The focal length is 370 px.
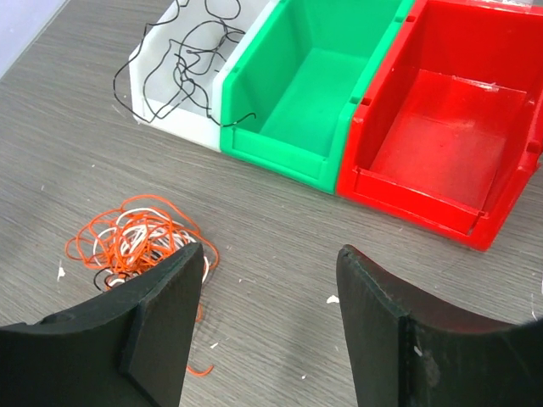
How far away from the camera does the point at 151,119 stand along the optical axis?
39.1 centimetres

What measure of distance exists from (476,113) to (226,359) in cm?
30.9

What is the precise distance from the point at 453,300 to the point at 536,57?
20.9 cm

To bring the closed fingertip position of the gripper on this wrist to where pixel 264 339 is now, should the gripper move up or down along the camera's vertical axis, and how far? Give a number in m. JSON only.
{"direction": "down", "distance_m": 0.091}

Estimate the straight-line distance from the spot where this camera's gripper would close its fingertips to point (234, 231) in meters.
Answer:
0.201

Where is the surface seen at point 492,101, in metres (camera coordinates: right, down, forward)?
(0.202, -0.093, 0.332)

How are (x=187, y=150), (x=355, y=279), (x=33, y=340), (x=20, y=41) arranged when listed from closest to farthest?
1. (x=33, y=340)
2. (x=355, y=279)
3. (x=187, y=150)
4. (x=20, y=41)

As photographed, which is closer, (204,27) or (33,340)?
(33,340)

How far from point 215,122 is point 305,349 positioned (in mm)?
211

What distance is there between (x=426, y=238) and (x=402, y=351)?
0.247 m

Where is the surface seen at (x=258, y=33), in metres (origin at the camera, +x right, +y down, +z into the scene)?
(-0.012, -0.155, 0.336)

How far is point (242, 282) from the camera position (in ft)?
1.063

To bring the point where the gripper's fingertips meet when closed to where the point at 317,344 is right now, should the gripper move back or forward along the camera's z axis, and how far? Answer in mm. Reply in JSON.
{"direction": "forward", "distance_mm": 137}

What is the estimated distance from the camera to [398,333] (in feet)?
0.248

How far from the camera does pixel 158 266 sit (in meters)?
0.117

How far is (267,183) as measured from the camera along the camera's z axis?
0.360 metres

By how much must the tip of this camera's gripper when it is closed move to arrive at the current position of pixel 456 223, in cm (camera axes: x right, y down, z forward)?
(13.5, -0.6, 11.2)

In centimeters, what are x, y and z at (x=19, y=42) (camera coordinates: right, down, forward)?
(-44.5, -28.3, 64.7)

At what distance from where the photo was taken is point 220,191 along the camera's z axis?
0.371 metres

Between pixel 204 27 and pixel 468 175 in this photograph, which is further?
pixel 204 27

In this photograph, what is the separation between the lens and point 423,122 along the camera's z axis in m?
0.341

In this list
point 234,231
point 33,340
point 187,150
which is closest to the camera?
point 33,340

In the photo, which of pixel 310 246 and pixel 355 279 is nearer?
pixel 355 279

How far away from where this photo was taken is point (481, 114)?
330 millimetres

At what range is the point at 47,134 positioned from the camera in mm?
478

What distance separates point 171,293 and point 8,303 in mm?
378

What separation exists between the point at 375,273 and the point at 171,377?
6.7 cm
